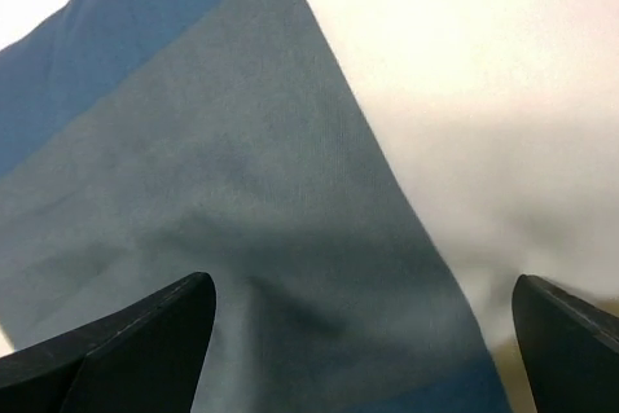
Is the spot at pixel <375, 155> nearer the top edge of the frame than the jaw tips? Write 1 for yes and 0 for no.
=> 1
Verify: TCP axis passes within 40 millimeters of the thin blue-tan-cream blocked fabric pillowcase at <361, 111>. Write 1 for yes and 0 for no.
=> 1
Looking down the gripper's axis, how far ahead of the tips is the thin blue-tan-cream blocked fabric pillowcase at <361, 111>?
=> about 1.7 inches
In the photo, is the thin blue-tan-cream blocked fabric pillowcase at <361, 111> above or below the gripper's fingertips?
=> above
